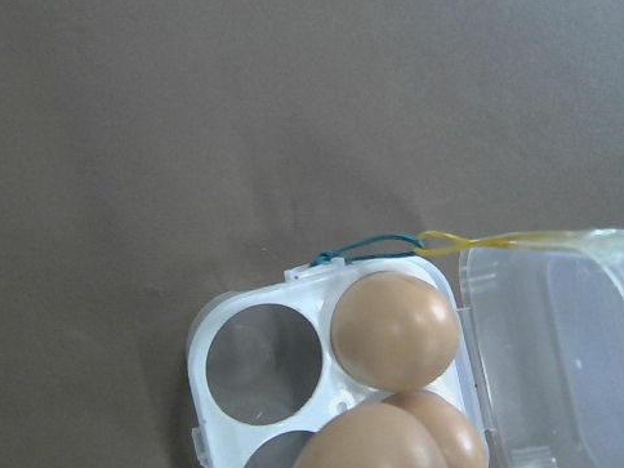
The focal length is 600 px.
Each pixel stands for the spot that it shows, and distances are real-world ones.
- pixel x=589, y=156 distance from pixel x=121, y=164: 22.1 cm
- lens-to-pixel x=525, y=454 distance: 23.5 cm
- camera-to-pixel x=322, y=378 distance: 22.0 cm
- pixel x=121, y=164 distance from lens: 23.1 cm
